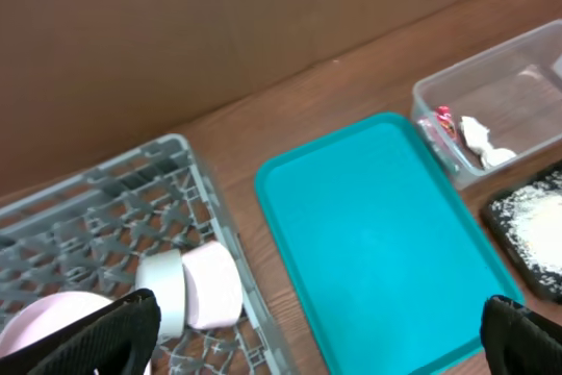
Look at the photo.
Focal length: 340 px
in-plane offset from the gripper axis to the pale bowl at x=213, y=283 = Left by 13 cm and down by 22 cm.
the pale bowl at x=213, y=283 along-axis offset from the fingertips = 26 cm.
